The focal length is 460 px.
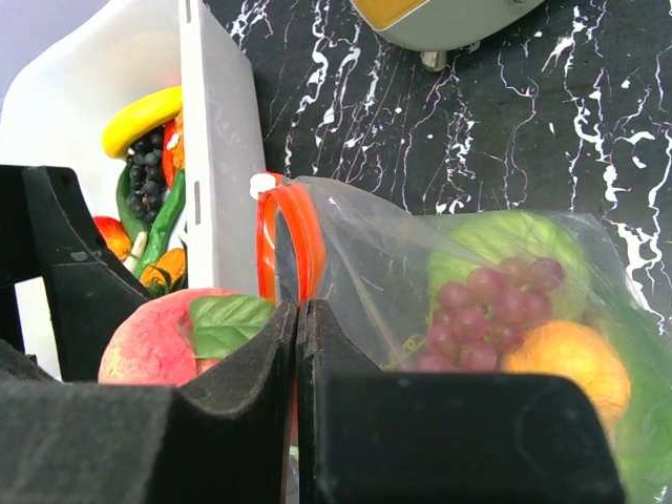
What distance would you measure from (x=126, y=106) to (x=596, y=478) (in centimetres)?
61.9

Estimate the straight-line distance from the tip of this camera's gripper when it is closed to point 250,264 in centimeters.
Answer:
24.9

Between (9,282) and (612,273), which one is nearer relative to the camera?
(9,282)

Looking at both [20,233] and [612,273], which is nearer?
[20,233]

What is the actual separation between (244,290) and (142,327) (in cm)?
22.0

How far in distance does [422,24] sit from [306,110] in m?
0.176

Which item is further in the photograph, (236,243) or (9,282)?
(236,243)

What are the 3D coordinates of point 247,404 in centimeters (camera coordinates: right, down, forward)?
(-1.3, 2.2, 6.4)

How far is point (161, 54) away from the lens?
0.545 meters

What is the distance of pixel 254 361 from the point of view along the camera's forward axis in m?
0.092

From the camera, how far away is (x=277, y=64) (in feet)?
1.817

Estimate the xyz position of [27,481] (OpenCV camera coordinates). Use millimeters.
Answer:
(-20, 15, 29)

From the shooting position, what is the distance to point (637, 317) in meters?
0.307

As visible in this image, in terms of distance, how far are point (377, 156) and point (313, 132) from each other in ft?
0.293

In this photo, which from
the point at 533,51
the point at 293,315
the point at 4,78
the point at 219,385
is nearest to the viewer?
the point at 219,385

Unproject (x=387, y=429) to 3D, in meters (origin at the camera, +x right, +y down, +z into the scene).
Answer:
(0.004, 0.012, 0.032)

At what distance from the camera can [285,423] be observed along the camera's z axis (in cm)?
10.8

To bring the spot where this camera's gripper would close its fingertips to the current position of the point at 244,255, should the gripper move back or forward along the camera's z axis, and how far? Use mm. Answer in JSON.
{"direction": "forward", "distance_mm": 232}

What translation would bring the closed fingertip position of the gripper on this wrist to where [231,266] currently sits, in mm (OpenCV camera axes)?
(-69, -8, 200)

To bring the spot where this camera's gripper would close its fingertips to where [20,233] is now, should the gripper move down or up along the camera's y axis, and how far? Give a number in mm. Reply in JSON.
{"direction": "up", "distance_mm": 27}

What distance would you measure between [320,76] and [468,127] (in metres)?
0.192

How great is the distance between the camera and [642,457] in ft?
0.918

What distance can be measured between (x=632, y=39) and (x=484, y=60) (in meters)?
0.114

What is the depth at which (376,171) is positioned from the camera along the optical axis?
440 mm

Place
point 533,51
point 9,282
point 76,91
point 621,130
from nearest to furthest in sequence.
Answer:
point 9,282, point 621,130, point 533,51, point 76,91

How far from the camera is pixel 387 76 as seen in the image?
0.468 meters

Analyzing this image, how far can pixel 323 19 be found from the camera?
1.768 feet
